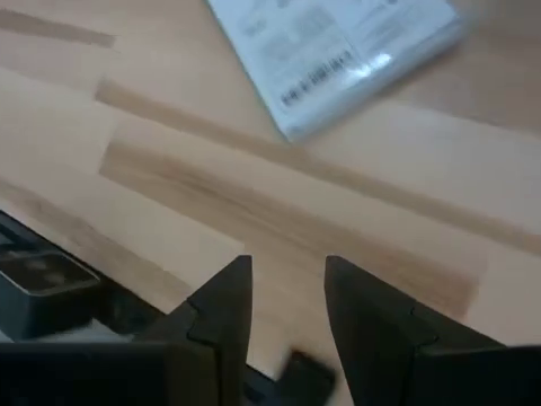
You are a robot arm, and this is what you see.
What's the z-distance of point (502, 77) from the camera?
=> About 14.9 cm
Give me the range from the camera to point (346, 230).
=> About 16.6 cm
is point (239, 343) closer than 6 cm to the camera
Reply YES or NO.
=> NO
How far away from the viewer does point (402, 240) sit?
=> About 15.7 cm
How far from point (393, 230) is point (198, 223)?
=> About 9.7 cm
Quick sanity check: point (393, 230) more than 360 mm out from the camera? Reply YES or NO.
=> NO
